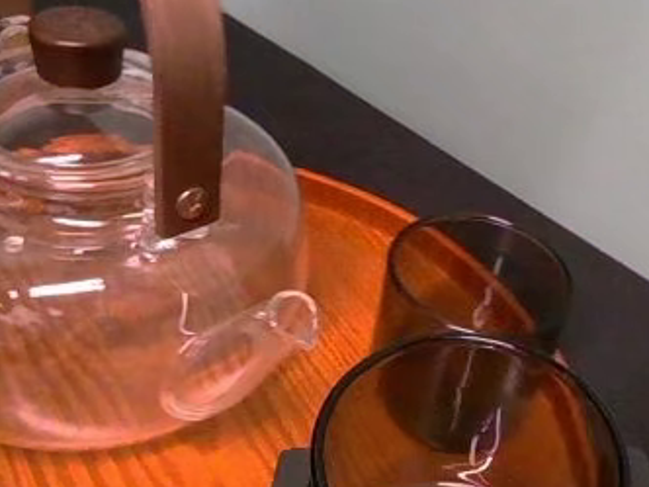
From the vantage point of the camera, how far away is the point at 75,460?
0.839 feet

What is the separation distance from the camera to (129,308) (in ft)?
0.734

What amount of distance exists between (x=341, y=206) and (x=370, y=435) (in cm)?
19.4

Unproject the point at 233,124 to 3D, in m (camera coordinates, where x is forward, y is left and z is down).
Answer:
(0.277, 0.031, -0.042)

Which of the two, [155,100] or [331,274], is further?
[331,274]

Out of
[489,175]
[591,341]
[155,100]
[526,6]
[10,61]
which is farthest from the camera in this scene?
[489,175]

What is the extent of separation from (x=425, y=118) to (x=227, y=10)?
20.9cm

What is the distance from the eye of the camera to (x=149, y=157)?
23.1 centimetres

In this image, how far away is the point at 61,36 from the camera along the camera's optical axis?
8.83 inches

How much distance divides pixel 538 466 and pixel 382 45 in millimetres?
347

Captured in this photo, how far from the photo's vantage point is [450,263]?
29.0cm

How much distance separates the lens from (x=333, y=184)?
0.370m

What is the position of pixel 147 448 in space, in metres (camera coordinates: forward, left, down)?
(0.262, 0.057, 0.067)

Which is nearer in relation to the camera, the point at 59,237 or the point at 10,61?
the point at 59,237

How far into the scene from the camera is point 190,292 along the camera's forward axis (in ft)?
0.748

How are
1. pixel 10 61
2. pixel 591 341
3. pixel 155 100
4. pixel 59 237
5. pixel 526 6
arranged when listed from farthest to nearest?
pixel 526 6, pixel 591 341, pixel 10 61, pixel 59 237, pixel 155 100

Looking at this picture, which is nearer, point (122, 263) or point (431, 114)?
point (122, 263)

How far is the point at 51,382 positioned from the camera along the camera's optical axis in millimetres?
229

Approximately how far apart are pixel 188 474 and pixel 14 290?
0.081m

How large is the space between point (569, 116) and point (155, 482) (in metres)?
0.268

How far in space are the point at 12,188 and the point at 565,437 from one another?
160 millimetres

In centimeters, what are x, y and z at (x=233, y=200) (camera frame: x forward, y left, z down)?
(24.1, 2.7, -1.3)

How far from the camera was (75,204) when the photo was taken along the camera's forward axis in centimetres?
22.2
